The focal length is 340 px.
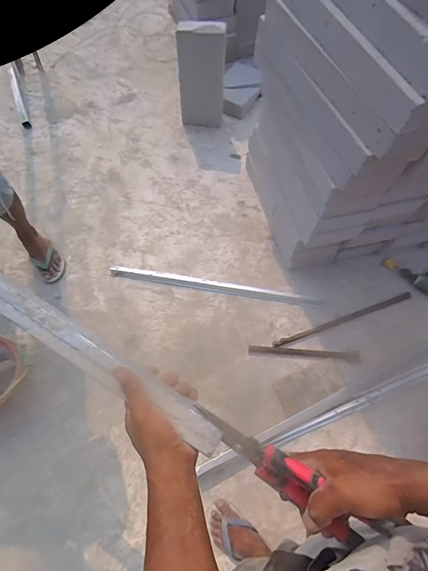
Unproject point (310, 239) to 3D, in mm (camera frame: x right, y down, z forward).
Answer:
(331, -157, 1175)

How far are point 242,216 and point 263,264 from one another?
0.258 m

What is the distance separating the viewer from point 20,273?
1374 millimetres

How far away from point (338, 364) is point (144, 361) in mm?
714

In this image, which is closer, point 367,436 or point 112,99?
point 367,436

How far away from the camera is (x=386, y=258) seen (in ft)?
4.762

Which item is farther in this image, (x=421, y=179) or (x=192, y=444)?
(x=421, y=179)

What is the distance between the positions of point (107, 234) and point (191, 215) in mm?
385

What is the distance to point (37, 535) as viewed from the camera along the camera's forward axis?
1.046m

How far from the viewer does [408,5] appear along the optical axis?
25.98 inches

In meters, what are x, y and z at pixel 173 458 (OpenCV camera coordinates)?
(-0.043, 0.185, 0.367)

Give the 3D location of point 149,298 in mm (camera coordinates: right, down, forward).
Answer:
(-259, 51, 1366)

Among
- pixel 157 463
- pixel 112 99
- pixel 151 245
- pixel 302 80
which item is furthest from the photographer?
pixel 112 99

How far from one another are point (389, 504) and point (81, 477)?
1066 millimetres

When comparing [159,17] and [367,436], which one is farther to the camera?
[159,17]

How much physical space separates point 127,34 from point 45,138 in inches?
37.28

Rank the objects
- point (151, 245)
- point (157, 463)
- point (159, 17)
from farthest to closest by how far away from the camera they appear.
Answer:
point (159, 17)
point (151, 245)
point (157, 463)

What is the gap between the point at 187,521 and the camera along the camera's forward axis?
1.061 feet

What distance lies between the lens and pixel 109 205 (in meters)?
1.560

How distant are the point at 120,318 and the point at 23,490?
0.628 metres

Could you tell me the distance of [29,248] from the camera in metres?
1.390

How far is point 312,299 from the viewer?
4.485 feet

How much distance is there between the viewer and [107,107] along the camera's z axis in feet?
6.143
